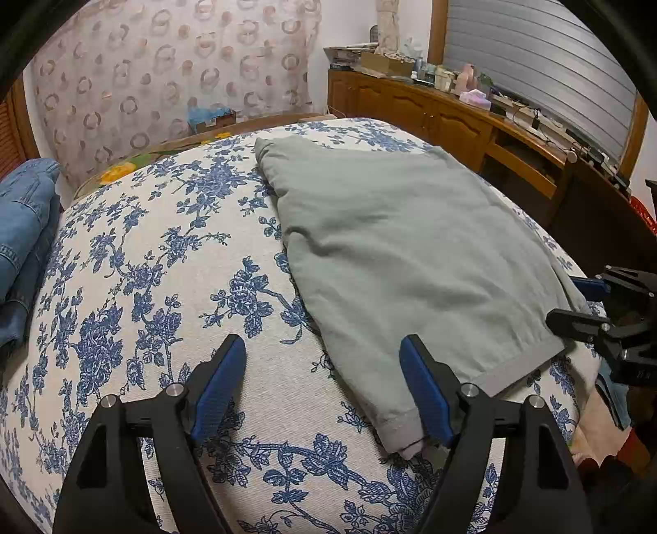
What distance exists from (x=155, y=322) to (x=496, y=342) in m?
0.19

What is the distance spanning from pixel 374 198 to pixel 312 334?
0.11 meters

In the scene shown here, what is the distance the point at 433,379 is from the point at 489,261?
11.2 centimetres

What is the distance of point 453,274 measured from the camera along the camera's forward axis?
138 mm

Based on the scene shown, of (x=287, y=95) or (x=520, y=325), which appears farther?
(x=287, y=95)

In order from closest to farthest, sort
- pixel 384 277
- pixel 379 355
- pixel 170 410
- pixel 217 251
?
1. pixel 170 410
2. pixel 379 355
3. pixel 384 277
4. pixel 217 251

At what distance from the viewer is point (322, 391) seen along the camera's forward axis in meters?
0.10

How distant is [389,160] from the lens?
0.23 metres

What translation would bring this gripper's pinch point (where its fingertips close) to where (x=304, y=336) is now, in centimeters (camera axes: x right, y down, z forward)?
(-0.8, -0.5, -0.8)

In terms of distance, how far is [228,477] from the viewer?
0.08m

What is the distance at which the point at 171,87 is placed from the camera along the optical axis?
1.15 metres

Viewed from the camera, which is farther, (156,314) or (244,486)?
(156,314)

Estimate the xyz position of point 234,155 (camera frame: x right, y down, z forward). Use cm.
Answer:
(-10.0, -13.8, 25.5)

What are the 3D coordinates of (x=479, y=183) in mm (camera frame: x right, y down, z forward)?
(162, -95, 210)

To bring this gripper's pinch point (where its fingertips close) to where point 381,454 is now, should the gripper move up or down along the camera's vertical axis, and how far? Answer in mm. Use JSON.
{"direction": "down", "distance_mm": 41}

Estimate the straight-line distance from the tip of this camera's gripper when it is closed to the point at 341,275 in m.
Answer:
0.04

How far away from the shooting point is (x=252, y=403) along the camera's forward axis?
99 millimetres

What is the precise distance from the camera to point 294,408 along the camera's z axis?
3.89 inches

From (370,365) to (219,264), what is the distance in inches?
4.27

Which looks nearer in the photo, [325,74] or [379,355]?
[379,355]

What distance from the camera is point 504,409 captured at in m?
0.06

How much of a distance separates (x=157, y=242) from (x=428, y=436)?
0.687 ft

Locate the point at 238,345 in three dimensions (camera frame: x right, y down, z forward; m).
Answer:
(-0.037, 0.031, 0.106)

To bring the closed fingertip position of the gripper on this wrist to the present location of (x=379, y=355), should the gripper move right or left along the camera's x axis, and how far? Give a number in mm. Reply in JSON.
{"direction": "right", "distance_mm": 27}

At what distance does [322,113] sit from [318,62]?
48.3cm

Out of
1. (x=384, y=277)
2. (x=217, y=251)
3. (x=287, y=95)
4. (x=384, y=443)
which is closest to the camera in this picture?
(x=384, y=443)

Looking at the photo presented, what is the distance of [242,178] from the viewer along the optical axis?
0.22 m
